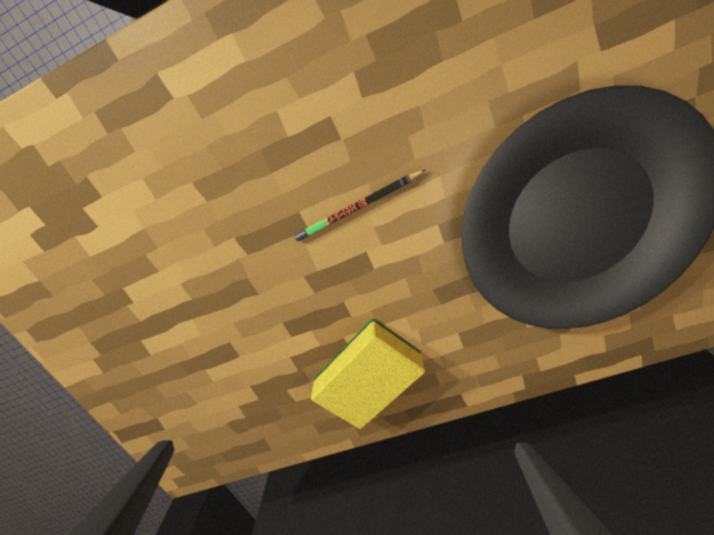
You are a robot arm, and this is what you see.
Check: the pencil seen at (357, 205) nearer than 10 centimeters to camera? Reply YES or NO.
NO
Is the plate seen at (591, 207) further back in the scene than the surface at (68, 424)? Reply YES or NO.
NO
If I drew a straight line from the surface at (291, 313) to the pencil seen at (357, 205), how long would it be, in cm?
Looks like 14.2 centimeters.
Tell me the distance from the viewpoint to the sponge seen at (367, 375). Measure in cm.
The camera is 37.4 centimeters from the sponge seen at (367, 375).
